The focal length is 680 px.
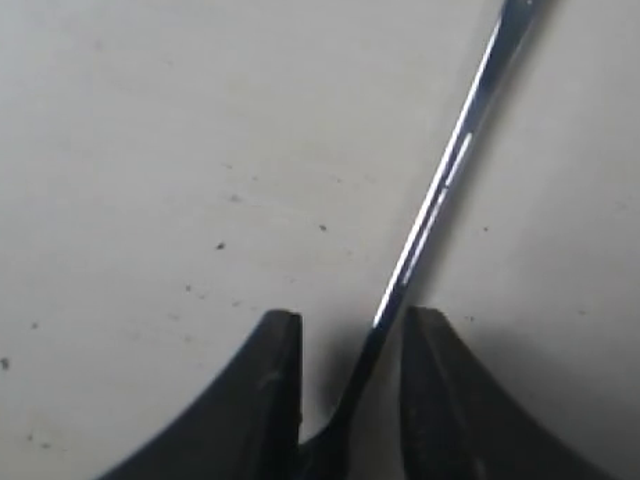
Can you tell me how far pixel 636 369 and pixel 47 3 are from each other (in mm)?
143

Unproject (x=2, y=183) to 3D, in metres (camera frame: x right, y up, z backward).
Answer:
(-0.062, 0.011, -0.139)

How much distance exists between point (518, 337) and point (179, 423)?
0.085 meters

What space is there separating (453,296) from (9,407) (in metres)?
0.091

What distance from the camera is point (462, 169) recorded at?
0.142m

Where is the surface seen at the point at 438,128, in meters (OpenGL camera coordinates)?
(0.025, 0.023, -0.141)

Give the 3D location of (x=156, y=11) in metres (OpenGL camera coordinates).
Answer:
(-0.033, 0.046, -0.137)

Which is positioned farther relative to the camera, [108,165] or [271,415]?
[108,165]

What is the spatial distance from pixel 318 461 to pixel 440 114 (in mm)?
75

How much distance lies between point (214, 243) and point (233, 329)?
0.71 inches

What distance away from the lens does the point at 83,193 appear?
0.458 ft

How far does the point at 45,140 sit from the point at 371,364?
0.079 meters

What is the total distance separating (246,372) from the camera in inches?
3.73

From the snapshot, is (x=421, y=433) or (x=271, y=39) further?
(x=271, y=39)

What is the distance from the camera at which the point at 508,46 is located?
0.457 ft

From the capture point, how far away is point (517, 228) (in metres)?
0.144

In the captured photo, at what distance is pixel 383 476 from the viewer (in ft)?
0.483

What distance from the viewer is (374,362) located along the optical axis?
144 millimetres

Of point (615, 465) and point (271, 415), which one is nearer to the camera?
point (271, 415)

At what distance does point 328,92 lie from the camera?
0.139m

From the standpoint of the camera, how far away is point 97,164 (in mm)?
139
